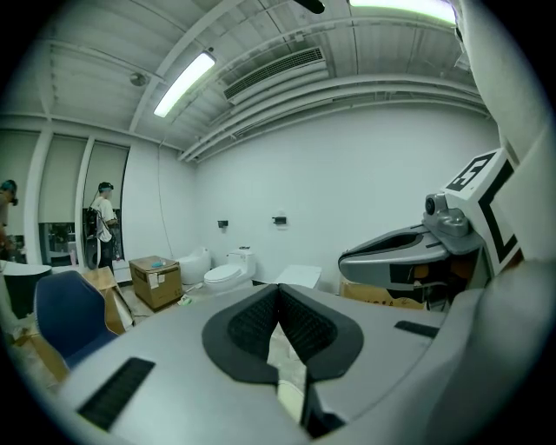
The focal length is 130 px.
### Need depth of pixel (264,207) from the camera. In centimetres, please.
206.2 centimetres.

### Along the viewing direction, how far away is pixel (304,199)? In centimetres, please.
178.3 centimetres.

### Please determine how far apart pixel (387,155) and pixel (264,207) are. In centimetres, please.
188.5 centimetres.

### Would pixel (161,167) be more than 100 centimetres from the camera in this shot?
Yes.

